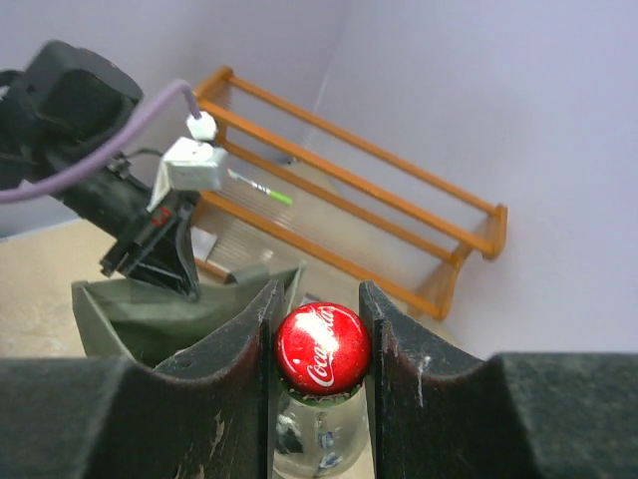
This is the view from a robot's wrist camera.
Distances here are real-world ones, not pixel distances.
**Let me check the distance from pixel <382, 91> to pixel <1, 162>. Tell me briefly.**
631 mm or so.

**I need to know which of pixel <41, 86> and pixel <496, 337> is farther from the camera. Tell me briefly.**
Farther: pixel <496, 337>

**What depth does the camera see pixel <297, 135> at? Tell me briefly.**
863 mm or so.

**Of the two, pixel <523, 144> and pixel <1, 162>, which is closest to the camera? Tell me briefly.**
I'd say pixel <1, 162>.

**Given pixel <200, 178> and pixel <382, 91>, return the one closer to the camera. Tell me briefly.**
Pixel <200, 178> sits closer.

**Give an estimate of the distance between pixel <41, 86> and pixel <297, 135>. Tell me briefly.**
Looks like 612 mm.

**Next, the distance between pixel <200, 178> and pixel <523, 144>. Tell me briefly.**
About 480 mm apart.

